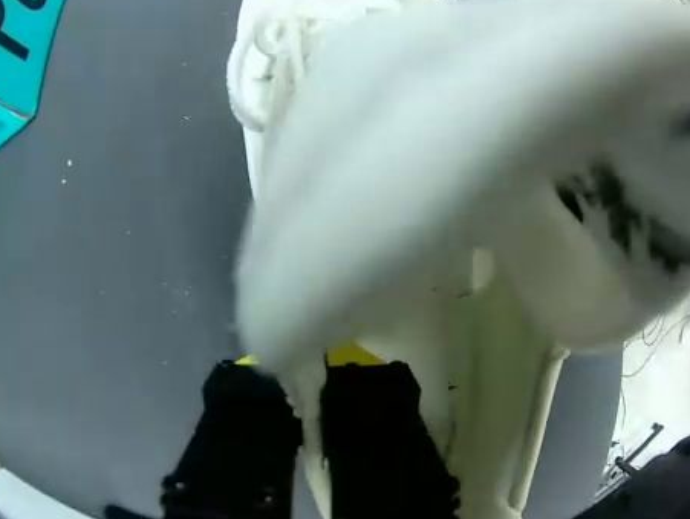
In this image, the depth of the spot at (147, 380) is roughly 16 cm.
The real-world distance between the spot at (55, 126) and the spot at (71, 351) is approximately 17 cm.
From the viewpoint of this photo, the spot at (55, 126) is 16 cm away.
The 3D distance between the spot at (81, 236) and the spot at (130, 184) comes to 5 cm.
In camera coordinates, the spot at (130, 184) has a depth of 16 cm.
